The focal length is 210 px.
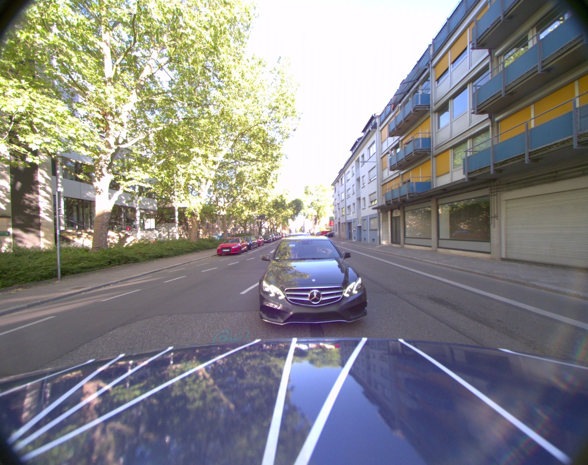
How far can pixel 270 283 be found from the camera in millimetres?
3525

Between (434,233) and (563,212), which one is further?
(434,233)

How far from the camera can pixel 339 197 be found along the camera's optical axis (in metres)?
44.0

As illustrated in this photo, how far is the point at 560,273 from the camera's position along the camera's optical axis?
6855 millimetres

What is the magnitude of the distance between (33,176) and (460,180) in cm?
2566

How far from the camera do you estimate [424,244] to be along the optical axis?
563 inches

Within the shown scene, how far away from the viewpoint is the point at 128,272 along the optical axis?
32.2ft

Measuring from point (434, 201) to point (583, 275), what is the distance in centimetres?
745

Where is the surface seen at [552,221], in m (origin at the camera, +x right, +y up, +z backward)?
(8.84, 0.46, -7.09)

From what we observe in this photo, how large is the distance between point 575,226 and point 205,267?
14678mm

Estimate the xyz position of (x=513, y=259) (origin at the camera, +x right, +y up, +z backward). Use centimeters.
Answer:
(890, -100, -843)

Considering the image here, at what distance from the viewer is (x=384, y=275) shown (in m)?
7.93

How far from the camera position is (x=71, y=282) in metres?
7.84

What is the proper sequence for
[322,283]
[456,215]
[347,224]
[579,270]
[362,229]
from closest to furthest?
[322,283] < [579,270] < [456,215] < [362,229] < [347,224]

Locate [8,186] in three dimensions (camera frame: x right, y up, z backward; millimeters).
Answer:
(-16659, 2803, -11983)

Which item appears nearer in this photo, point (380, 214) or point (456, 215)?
point (456, 215)

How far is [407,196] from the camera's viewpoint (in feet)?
44.8

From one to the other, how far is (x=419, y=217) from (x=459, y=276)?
34.1 feet

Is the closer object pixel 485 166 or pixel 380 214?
pixel 485 166

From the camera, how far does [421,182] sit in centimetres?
1433

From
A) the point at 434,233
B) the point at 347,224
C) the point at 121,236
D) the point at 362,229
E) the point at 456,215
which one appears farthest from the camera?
the point at 347,224

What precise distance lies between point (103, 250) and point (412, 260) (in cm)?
1578

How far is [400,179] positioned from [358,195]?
1218cm
